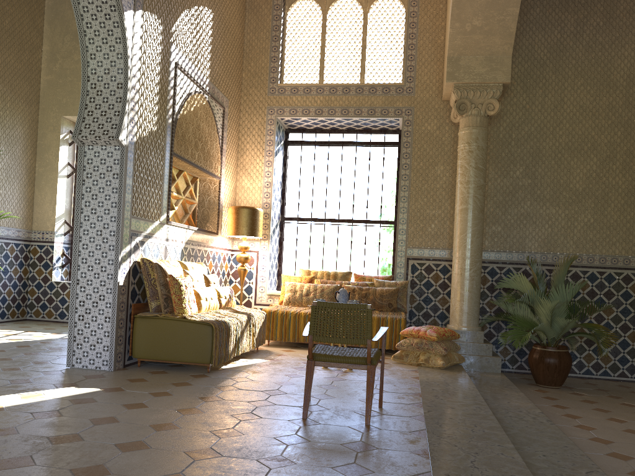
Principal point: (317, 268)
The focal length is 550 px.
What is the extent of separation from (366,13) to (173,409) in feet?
33.2

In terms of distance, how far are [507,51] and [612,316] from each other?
5.69 m

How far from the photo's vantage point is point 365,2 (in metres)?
12.3

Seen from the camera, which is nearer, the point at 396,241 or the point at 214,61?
the point at 214,61

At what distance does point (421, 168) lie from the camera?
11841 millimetres

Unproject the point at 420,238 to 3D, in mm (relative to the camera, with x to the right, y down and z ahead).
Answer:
(2209, -653, 11817)

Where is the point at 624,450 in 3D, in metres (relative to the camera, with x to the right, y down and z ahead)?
(3.55, 2.10, 6.36)

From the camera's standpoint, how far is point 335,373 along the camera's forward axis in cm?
828

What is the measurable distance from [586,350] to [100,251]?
9.46 m

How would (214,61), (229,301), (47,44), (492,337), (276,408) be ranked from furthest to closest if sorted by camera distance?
(47,44)
(492,337)
(214,61)
(229,301)
(276,408)

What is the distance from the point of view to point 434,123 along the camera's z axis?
11.8 meters

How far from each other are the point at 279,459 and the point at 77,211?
5026 mm

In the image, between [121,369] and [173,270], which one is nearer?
[121,369]

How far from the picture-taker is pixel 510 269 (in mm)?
11511

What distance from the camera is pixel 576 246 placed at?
11.3 metres

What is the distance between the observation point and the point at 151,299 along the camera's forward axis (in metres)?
8.10

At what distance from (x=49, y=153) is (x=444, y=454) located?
12.2m

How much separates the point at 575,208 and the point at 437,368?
4.90 metres

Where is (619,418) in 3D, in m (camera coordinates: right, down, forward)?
(4.35, 2.16, 7.91)

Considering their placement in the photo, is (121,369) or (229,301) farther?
(229,301)

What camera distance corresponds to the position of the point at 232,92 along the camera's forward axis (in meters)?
11.9

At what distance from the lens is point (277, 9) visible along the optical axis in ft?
40.7

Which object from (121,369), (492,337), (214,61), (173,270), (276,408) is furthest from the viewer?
(492,337)
